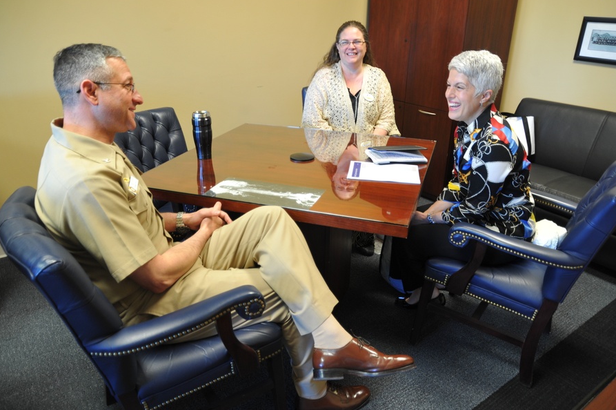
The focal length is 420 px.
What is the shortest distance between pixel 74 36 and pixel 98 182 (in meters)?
1.90

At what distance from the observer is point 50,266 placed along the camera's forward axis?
36.3 inches

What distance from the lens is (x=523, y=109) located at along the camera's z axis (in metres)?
3.19

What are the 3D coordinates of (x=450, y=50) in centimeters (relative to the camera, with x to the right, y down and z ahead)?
(102, -110, 303)

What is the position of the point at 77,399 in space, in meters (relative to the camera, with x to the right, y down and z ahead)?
(-0.90, 0.76, 1.64)

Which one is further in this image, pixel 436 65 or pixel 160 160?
pixel 436 65

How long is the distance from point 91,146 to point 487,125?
4.52ft

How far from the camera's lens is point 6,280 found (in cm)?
240

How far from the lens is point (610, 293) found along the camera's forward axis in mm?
2296

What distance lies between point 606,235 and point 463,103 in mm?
682

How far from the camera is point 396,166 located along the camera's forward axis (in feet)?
6.01

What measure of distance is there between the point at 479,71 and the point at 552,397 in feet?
4.23

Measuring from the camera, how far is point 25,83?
245 cm

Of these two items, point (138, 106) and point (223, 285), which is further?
point (138, 106)

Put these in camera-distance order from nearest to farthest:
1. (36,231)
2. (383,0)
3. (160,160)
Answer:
(36,231), (160,160), (383,0)

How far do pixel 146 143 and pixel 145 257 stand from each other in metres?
1.22

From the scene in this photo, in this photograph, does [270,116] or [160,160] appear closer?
[160,160]

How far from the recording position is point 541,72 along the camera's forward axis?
3243 mm

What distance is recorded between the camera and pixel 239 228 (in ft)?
4.89

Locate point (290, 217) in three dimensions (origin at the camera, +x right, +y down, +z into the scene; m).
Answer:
(-0.06, 0.04, 1.44)

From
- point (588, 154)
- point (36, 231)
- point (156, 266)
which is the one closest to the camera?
point (36, 231)

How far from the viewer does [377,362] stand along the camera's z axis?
56.8 inches

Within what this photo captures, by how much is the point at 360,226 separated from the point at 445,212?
20.7 inches
